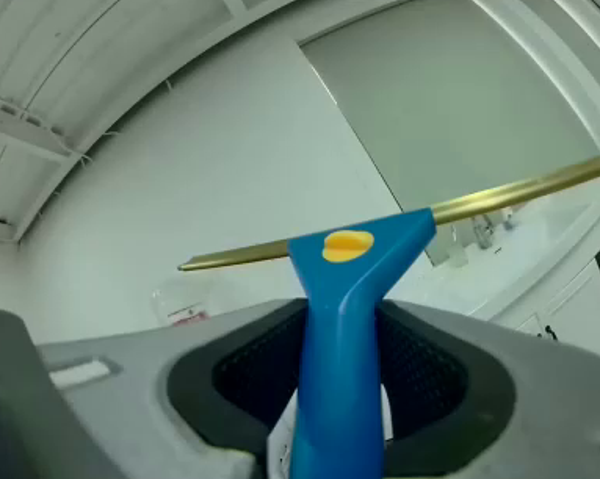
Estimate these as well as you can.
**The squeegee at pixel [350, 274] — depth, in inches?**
4.4 inches.

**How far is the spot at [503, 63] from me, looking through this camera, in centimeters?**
It's roughly 88.9 centimeters from the lens.

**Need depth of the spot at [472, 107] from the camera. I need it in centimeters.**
Estimated at 98.8 centimeters.

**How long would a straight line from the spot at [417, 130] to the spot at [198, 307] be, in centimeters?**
Best guess: 150.9 centimeters.

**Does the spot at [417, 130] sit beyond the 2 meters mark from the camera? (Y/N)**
N

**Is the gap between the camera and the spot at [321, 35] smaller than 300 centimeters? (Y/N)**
Y

